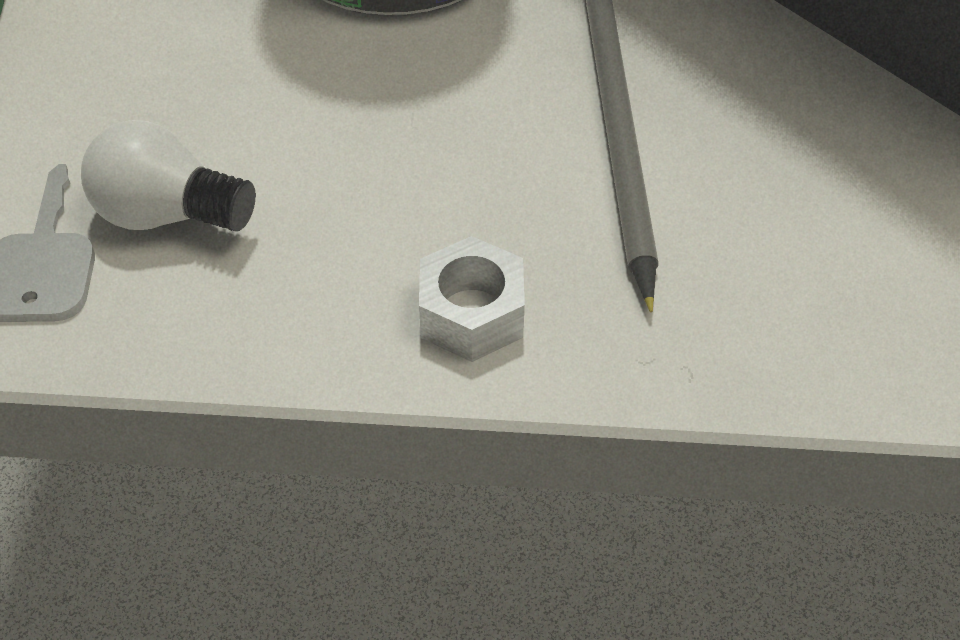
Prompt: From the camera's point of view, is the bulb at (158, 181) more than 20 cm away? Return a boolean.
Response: True

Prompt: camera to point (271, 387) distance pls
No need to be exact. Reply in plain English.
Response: About 32 cm from the camera.

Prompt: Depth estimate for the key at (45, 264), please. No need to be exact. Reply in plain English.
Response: 34 cm.

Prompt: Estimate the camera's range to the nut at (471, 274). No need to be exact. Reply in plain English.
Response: Looks like 33 cm.

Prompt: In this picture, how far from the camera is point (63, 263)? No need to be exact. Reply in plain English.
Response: Roughly 34 cm from the viewpoint.

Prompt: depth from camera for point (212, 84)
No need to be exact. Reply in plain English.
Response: Around 38 cm.

